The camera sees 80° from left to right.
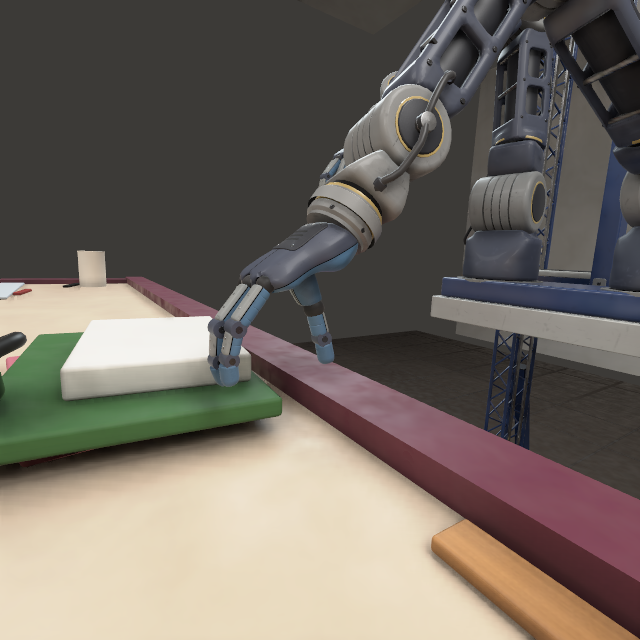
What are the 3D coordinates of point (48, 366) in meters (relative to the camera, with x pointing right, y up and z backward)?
(-0.272, -0.047, -0.379)

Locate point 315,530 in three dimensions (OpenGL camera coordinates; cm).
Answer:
(-0.3, -12.0, -21.5)

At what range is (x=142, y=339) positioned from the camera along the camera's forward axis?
388mm

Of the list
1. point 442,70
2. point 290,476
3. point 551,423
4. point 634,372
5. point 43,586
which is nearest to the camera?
point 43,586

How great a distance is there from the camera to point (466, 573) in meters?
0.183

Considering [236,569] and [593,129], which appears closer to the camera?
[236,569]

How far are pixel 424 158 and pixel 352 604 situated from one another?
0.986 ft

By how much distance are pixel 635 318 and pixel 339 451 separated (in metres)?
0.497

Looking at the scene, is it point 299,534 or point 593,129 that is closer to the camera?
point 299,534

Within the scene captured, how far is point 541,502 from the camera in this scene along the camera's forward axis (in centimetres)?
20.8

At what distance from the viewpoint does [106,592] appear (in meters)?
0.171

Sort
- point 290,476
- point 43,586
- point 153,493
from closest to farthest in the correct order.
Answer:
point 43,586 < point 153,493 < point 290,476

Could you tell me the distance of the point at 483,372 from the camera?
346.7cm

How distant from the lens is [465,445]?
0.881 ft

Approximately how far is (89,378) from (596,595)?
0.340 metres

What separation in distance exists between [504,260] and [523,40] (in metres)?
0.408

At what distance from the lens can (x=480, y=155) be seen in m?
4.763

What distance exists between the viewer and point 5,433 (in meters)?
0.242

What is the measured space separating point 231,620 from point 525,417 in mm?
1186

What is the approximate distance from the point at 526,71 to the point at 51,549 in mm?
935

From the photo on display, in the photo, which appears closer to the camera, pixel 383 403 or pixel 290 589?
pixel 290 589

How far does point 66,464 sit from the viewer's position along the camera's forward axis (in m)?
0.270

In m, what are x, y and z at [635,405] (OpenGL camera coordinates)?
(2.326, -0.630, -2.788)
